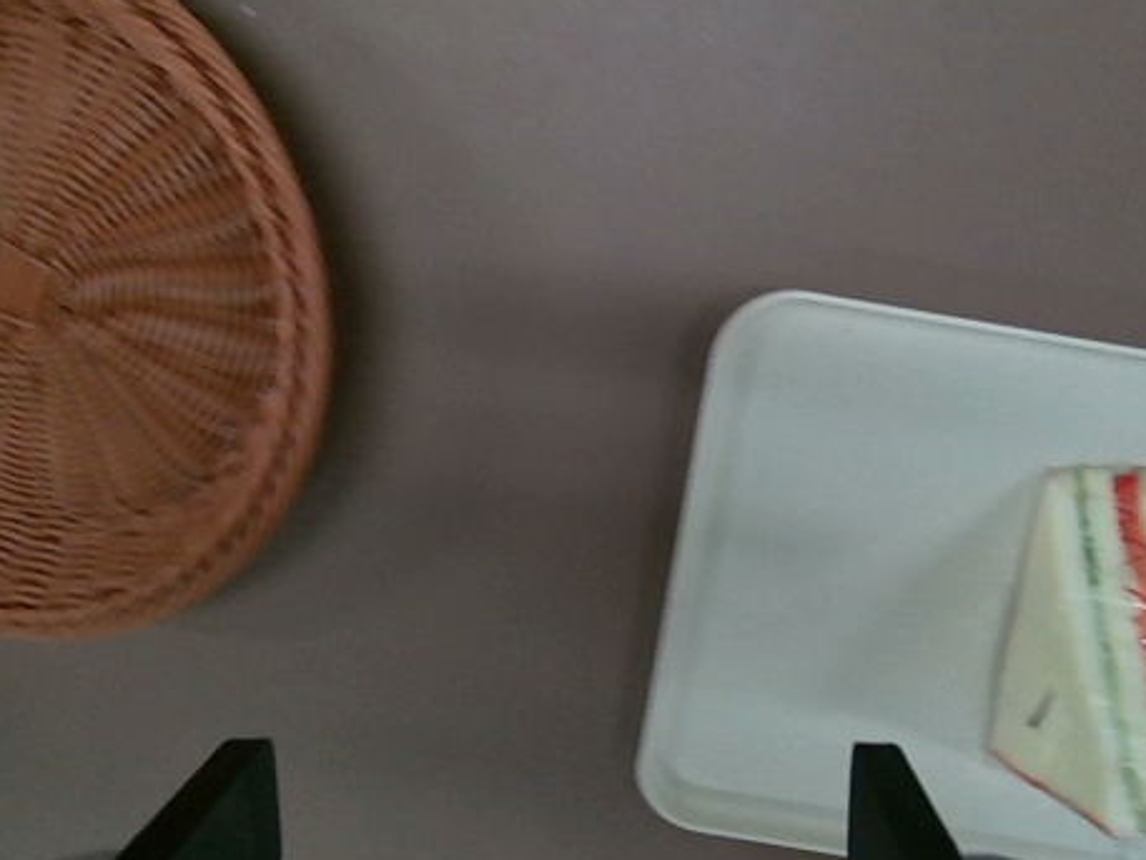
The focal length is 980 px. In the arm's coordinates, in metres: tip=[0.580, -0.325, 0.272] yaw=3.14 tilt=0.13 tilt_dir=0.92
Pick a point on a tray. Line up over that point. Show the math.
Tray: pixel (886, 532)
Going straight down, the gripper lands at: (658, 399)
Error right in the image: about 0.100 m
Error up in the image: about -0.059 m
Image right, in the arm's axes = (cos(yaw), sin(yaw)) = (cos(3.14), sin(3.14)) = (-1.000, 0.002)
Image up, in the arm's axes = (-sin(yaw), cos(yaw)) = (-0.002, -1.000)
Move = error right * image right + error up * image up = 0.100 * (-1.000, 0.002) + (-0.059) * (-0.002, -1.000) = (-0.100, 0.059) m
Target = tip + move = (0.580, -0.325) + (-0.100, 0.059) = (0.480, -0.266) m
Distance to move = sqrt((-0.100)^2 + 0.059^2) = 0.116 m
Lined up before moving (within 0.02 m)? 0.116 >= 0.02, so no
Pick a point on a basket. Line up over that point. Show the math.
Basket: pixel (36, 282)
Going straight down, the gripper lands at: (658, 399)
Error right in the image: about -0.265 m
Error up in the image: about 0.053 m
Image right, in the arm's axes = (cos(yaw), sin(yaw)) = (cos(3.14), sin(3.14)) = (-1.000, 0.002)
Image up, in the arm's axes = (-sin(yaw), cos(yaw)) = (-0.002, -1.000)
Move = error right * image right + error up * image up = -0.265 * (-1.000, 0.002) + 0.053 * (-0.002, -1.000) = (0.265, -0.054) m
Target = tip + move = (0.580, -0.325) + (0.265, -0.054) = (0.845, -0.379) m
Distance to move = sqrt(0.265^2 + (-0.054)^2) = 0.270 m
Lined up before moving (within 0.02 m)? 0.270 >= 0.02, so no
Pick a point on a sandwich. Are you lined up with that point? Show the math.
Sandwich: pixel (1102, 655)
Going straight down, the gripper lands at: (658, 399)
Error right in the image: about 0.172 m
Error up in the image: about -0.084 m
Image right, in the arm's axes = (cos(yaw), sin(yaw)) = (cos(3.14), sin(3.14)) = (-1.000, 0.002)
Image up, in the arm's axes = (-sin(yaw), cos(yaw)) = (-0.002, -1.000)
Move = error right * image right + error up * image up = 0.172 * (-1.000, 0.002) + (-0.084) * (-0.002, -1.000) = (-0.172, 0.084) m
Target = tip + move = (0.580, -0.325) + (-0.172, 0.084) = (0.408, -0.241) m
Distance to move = sqrt((-0.172)^2 + 0.084^2) = 0.191 m
Lined up (within 0.02 m)? 0.191 >= 0.02, so no
